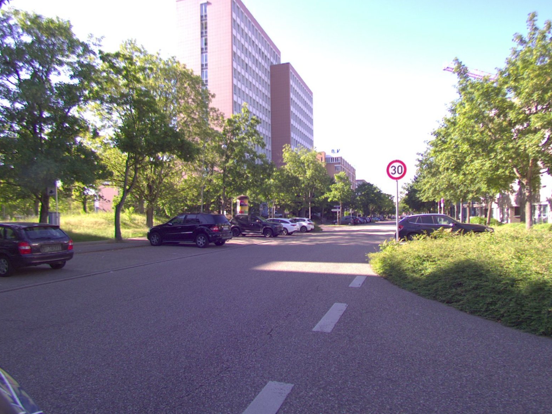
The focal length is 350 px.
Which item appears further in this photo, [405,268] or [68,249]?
[68,249]

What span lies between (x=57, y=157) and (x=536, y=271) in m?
19.9

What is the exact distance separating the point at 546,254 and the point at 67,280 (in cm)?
1086

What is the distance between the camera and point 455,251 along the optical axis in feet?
25.2

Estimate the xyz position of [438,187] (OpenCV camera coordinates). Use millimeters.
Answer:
(16275, -1886, 34754)

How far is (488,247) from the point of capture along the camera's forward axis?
24.0 ft

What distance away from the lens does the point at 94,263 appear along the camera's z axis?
40.9ft

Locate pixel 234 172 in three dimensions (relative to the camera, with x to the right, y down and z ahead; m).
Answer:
(-3.61, -2.91, 30.76)

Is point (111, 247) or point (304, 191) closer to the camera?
point (111, 247)

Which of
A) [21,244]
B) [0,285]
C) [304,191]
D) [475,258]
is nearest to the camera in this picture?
[475,258]

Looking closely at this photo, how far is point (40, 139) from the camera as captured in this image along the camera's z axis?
21.6 meters

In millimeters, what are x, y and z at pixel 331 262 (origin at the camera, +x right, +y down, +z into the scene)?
(1857, 1817, 11741)

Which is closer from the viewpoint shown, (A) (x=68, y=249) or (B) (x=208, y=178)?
(A) (x=68, y=249)

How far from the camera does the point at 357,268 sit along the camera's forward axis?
409 inches

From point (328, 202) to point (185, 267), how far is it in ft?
187

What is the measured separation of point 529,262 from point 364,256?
304 inches

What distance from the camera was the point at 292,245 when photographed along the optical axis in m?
20.7

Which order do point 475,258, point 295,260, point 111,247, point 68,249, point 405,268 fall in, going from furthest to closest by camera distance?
point 111,247
point 295,260
point 68,249
point 405,268
point 475,258

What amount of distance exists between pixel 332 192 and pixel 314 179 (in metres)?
25.5

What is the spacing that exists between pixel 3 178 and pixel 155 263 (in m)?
10.8

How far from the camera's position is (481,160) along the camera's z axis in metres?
20.4

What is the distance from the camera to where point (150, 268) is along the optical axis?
1174 cm

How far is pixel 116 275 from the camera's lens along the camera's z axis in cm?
1013
